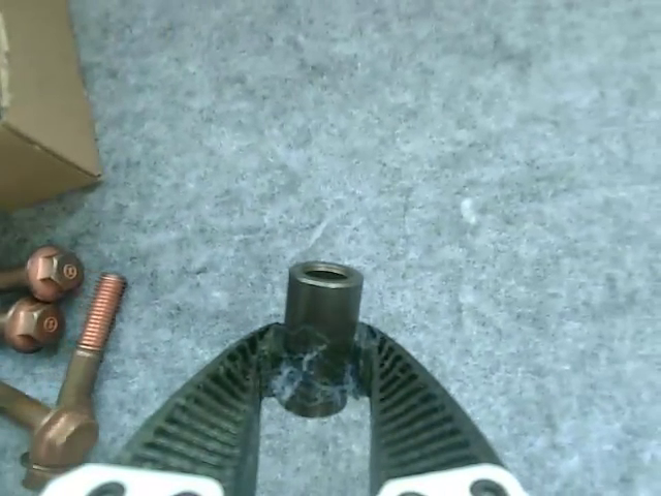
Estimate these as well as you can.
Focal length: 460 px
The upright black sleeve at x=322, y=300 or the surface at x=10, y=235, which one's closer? The upright black sleeve at x=322, y=300, by the look of it.
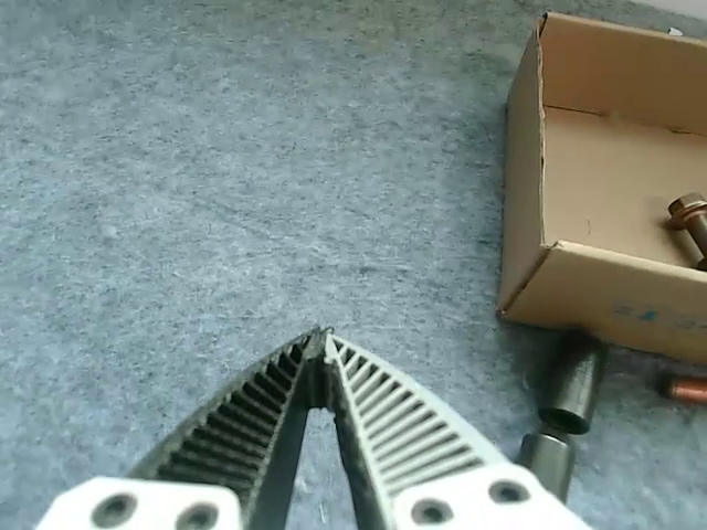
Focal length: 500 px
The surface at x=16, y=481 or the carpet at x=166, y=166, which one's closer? The surface at x=16, y=481, by the look of it.
